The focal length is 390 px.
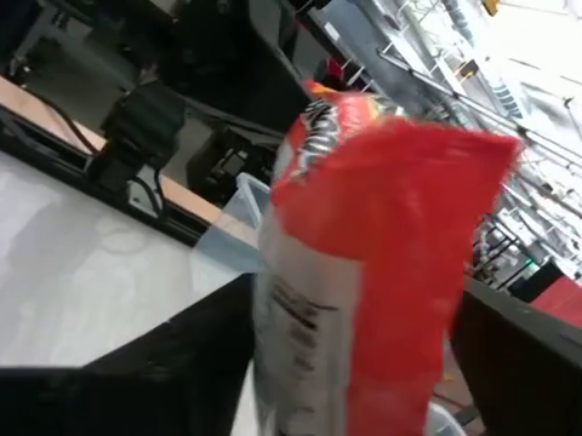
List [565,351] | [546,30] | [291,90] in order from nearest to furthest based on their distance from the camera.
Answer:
[565,351] → [291,90] → [546,30]

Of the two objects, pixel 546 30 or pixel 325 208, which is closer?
pixel 325 208

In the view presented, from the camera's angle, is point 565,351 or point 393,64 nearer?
point 565,351

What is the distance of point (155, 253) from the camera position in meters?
0.535

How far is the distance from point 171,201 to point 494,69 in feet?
17.672

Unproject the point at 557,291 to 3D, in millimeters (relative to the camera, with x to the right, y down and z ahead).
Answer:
(2810, 774, 3978)

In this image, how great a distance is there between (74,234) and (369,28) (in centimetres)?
524.7

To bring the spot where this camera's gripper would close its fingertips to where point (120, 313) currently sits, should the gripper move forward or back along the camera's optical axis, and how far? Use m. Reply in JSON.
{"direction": "forward", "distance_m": 0.305}

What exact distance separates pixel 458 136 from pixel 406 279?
2.7 centimetres

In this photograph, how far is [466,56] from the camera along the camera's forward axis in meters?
4.858

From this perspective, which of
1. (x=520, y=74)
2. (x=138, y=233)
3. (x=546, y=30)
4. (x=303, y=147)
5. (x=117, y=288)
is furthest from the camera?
(x=520, y=74)

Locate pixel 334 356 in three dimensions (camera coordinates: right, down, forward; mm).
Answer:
(9, 28, 78)

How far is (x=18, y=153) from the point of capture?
475mm

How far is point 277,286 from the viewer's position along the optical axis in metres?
0.078

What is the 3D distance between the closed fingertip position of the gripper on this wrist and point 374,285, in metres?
0.037

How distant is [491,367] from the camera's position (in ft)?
0.256

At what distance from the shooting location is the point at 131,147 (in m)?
0.515

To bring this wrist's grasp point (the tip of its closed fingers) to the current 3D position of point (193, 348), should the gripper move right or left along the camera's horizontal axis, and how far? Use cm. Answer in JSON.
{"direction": "left", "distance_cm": 3.2}

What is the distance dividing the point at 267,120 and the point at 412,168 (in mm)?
99

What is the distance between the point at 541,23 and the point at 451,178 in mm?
5607

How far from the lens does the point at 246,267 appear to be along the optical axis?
1.576 feet

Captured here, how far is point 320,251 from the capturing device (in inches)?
2.81

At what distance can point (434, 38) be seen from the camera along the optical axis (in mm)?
4882

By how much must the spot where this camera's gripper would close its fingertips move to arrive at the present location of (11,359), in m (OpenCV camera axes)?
(-0.227, 0.088, 0.196)

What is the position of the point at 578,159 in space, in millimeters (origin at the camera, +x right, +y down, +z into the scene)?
(3502, -716, 4575)

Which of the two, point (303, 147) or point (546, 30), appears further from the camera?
point (546, 30)

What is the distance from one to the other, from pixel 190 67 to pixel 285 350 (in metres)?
0.138
